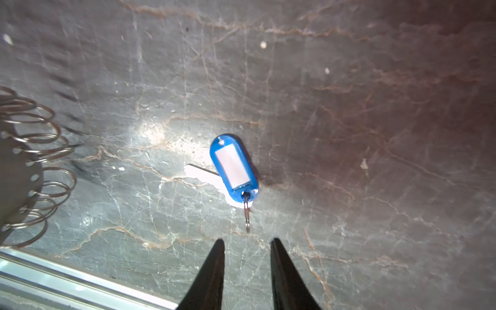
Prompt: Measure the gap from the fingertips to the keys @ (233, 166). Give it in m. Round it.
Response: 0.05 meters

